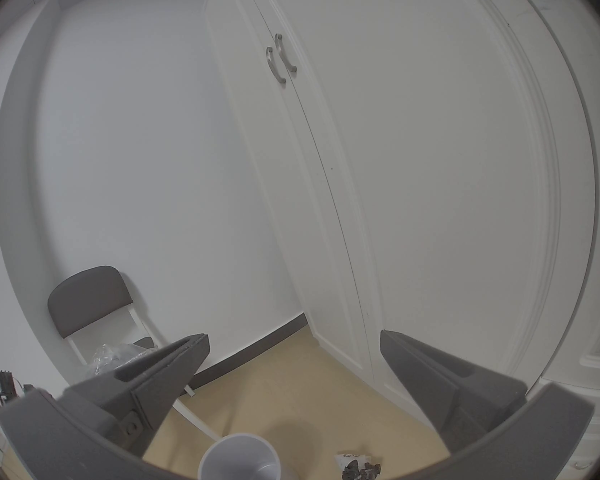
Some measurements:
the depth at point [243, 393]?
699 millimeters
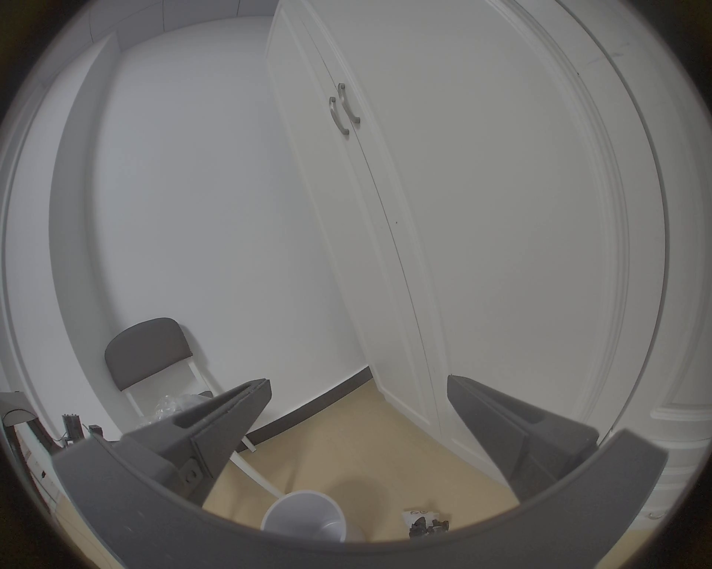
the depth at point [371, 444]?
662 millimeters
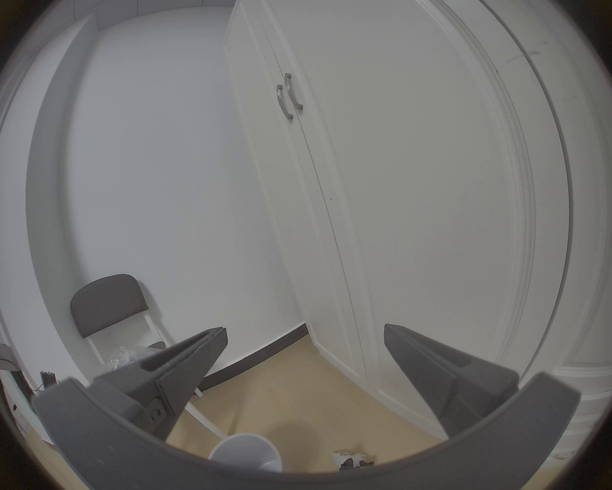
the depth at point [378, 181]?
249 millimeters
